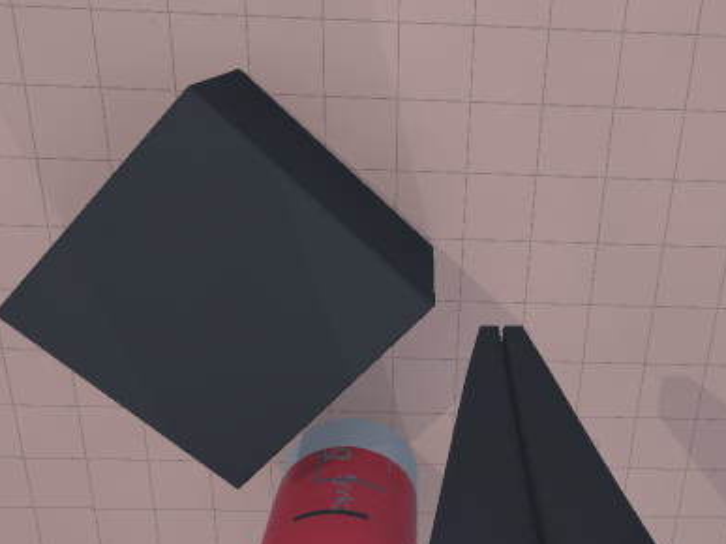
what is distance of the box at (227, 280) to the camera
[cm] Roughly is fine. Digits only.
16
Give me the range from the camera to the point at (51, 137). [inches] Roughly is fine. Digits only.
8
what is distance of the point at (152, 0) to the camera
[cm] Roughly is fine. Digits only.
18
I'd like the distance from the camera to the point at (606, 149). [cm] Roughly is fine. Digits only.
18
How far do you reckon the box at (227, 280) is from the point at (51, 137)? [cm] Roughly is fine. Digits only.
8
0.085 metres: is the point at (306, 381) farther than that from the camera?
yes
